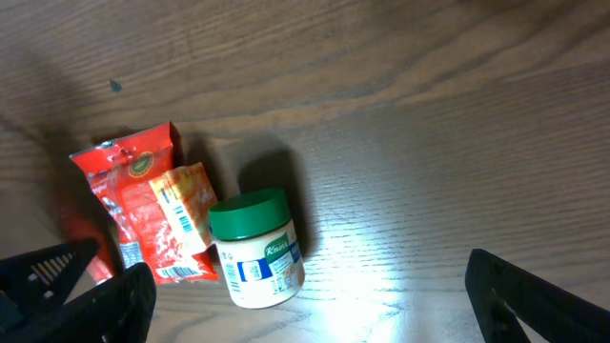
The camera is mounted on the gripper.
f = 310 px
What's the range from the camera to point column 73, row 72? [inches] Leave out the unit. 12.8
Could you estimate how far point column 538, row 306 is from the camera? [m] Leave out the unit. 0.066
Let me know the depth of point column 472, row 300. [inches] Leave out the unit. 3.6
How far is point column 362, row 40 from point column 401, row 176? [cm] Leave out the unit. 11.3
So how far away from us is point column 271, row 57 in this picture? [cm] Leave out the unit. 26.5
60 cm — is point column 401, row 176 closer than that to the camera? Yep
